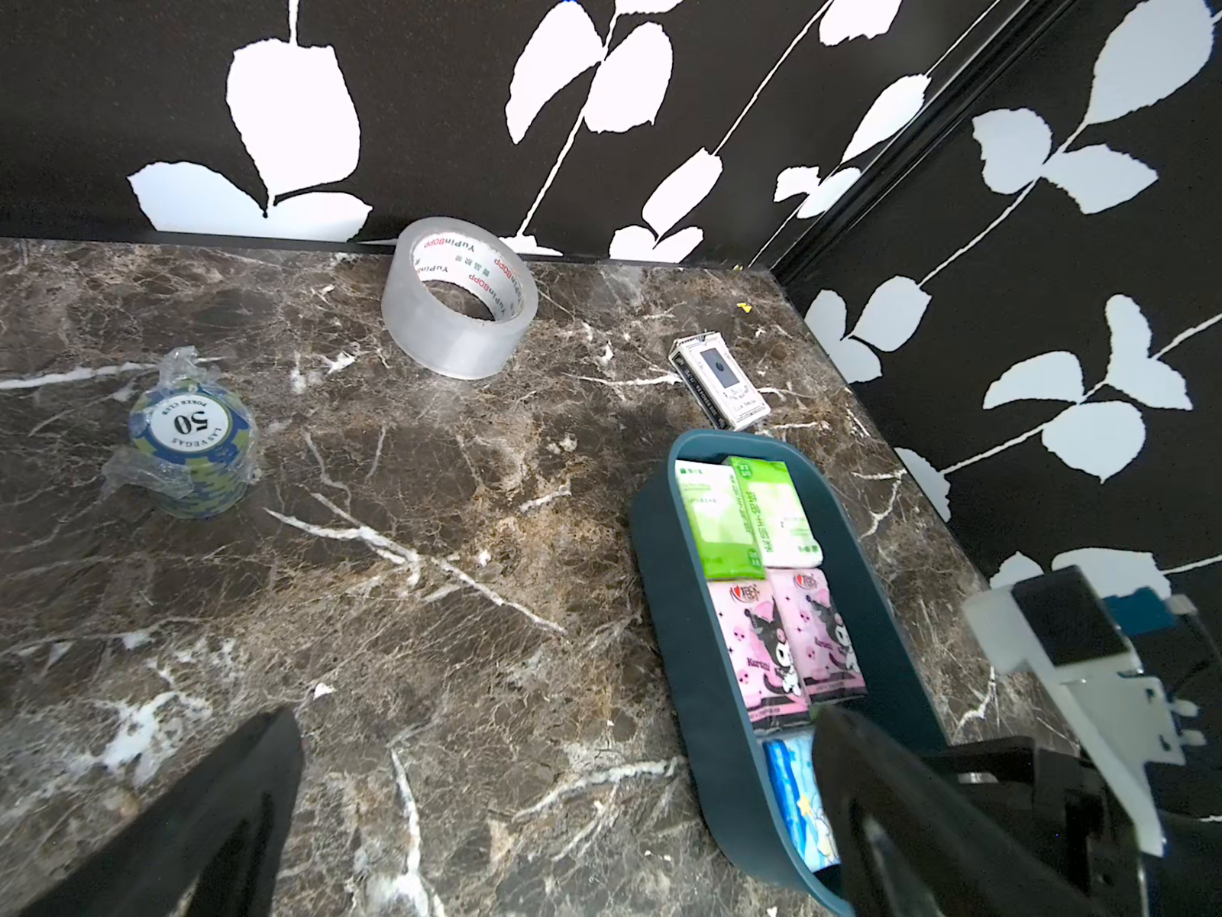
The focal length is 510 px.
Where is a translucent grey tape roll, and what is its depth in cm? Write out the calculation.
Location: (459, 345)
Edge pixels: (392, 266), (524, 332)
Apparent size = √((524 - 392)² + (332 - 266)²) = 148 px
Physical size ≈ 9.0 cm
Depth = focal length × physical size / apparent size = 510 × 9.0 / 148 = 31.0 cm
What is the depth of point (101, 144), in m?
0.278
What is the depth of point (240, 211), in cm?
34.3
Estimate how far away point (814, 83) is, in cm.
48.4
